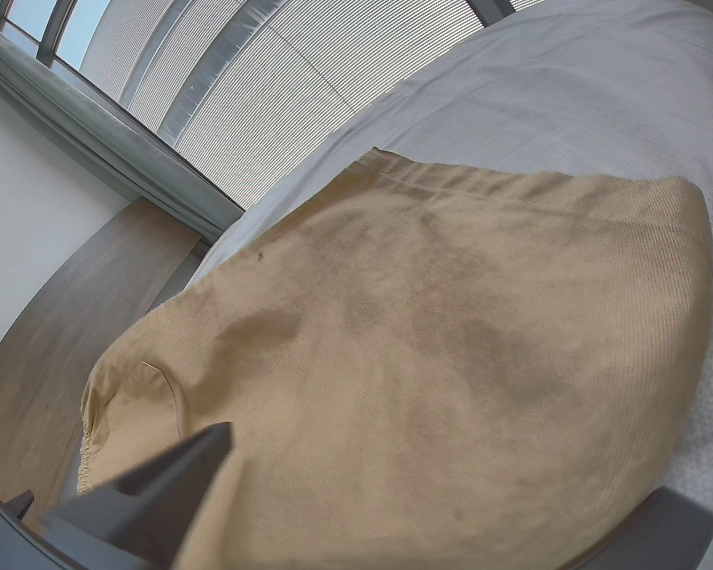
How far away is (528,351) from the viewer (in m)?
0.06

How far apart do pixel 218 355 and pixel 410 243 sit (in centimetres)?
14.7

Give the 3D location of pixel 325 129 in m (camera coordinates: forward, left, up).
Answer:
(0.904, 0.111, 0.631)

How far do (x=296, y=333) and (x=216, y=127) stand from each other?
1.14 meters

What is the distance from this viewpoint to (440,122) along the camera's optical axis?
21.6cm

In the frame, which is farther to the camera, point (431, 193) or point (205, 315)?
point (205, 315)

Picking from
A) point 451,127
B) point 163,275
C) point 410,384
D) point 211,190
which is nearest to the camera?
point 410,384

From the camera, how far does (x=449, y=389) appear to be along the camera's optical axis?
2.62 inches

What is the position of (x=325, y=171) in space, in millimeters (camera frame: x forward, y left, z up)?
(392, 49, 191)

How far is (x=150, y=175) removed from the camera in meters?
0.81

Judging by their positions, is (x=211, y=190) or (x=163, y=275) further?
(x=211, y=190)

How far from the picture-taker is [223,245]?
0.80m

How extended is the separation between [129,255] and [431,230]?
1.17m

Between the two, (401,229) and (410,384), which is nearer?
(410,384)

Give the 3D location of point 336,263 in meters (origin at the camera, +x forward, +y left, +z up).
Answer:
(0.157, 0.012, 0.014)

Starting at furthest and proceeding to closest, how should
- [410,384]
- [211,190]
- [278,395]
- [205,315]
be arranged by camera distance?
[211,190] > [205,315] > [278,395] > [410,384]

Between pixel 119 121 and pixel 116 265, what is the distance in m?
0.65

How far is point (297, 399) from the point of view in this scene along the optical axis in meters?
0.11

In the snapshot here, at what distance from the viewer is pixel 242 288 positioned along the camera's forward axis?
176 mm

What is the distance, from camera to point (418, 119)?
26.1 cm

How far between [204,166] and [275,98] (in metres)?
0.46

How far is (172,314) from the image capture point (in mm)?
180

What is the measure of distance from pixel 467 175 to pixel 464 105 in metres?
0.16
